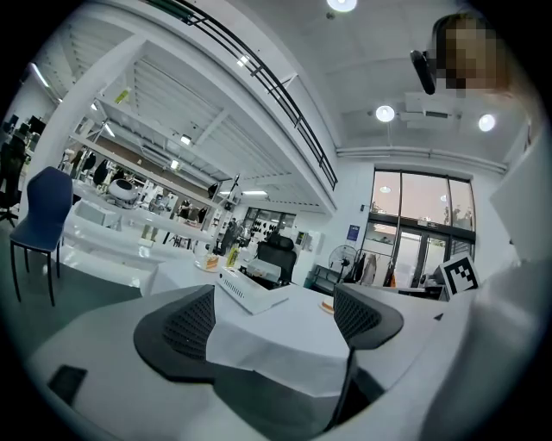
**Which object lies further away from the lens, the spot at pixel x=247, y=170 or the spot at pixel x=291, y=316?**
spot at pixel x=247, y=170

**For this image, determine the depth of the spot at pixel x=342, y=218. Report lengths in m.**
3.90

**What's the range from the camera to the spot at pixel x=301, y=214? Report lengths in m.**
4.83

**For this image, determine the depth of the spot at pixel x=332, y=195. Report lengths in m.**
3.59

